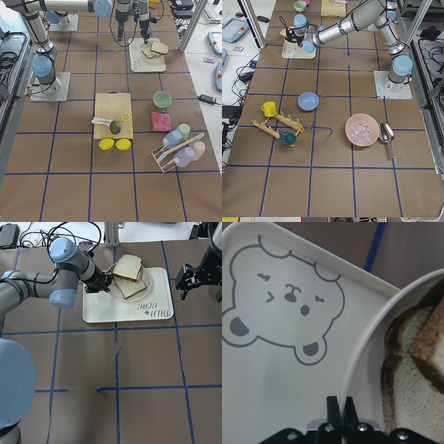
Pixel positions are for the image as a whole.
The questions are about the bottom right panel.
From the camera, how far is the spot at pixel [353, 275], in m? ~0.232 m.
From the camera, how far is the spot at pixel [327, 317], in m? ~0.223 m.
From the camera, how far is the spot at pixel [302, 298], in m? ~0.210 m.
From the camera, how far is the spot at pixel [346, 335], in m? ~0.234 m.
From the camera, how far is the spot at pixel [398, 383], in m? ~0.176 m.
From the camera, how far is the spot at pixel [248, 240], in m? ~0.185 m.
